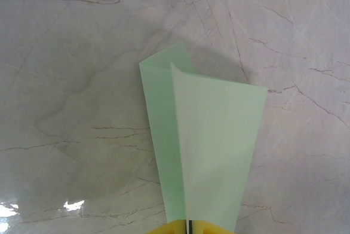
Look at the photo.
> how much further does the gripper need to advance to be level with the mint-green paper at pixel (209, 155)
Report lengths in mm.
46mm
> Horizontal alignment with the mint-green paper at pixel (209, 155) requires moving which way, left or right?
right
